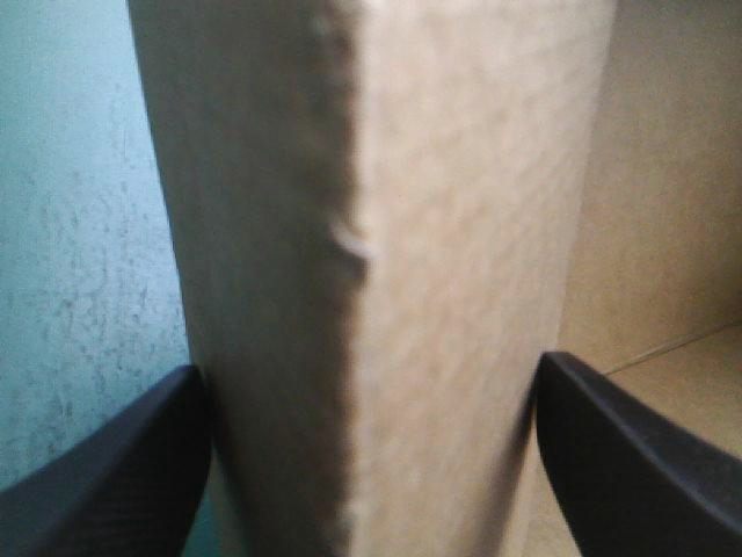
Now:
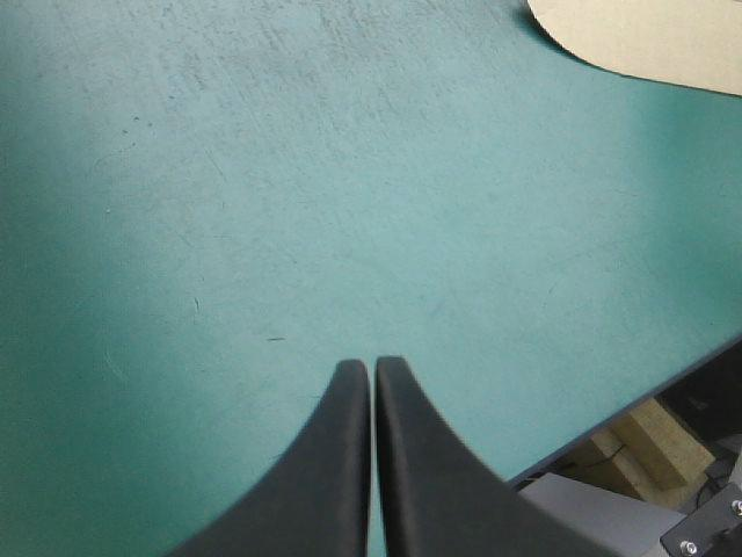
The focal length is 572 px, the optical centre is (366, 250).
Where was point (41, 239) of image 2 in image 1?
out of view
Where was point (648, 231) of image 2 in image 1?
out of view
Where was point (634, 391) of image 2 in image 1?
out of view
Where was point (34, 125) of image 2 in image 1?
out of view
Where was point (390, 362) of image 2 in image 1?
on the gripper
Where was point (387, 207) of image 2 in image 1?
out of view
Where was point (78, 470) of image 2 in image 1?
out of view
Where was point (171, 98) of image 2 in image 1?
out of view
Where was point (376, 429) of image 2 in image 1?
on the gripper
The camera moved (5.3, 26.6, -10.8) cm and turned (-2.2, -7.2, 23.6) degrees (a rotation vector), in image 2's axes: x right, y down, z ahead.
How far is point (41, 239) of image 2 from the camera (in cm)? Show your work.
In image 1: out of view, so can't triangulate
Estimated depth ≈ 34.2 cm
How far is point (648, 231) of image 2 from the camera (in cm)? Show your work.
In image 1: out of view, so can't triangulate
Estimated depth ≈ 40.1 cm
